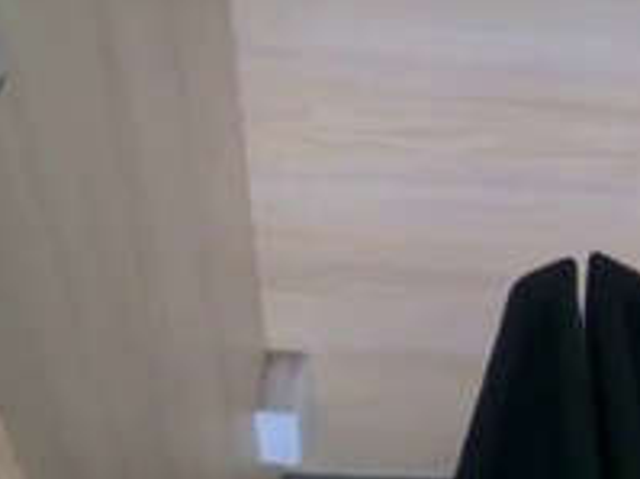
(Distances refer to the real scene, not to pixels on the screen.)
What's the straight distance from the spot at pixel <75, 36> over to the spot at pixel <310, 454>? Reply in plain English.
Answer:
A straight line from the spot at pixel <75, 36> to the spot at pixel <310, 454> would be 71.8 cm long.
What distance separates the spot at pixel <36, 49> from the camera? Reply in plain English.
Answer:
From the viewpoint of this photo, the spot at pixel <36, 49> is 48.4 cm away.
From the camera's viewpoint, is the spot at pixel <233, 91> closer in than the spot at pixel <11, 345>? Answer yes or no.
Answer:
no
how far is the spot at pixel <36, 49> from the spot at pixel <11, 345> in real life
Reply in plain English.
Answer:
The real-world distance between the spot at pixel <11, 345> and the spot at pixel <36, 49> is approximately 12.5 cm.
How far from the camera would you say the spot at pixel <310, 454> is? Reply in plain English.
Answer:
Measured from the camera, the spot at pixel <310, 454> is 115.7 cm away.
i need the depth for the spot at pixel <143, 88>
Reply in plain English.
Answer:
The spot at pixel <143, 88> is at a depth of 62.8 cm.
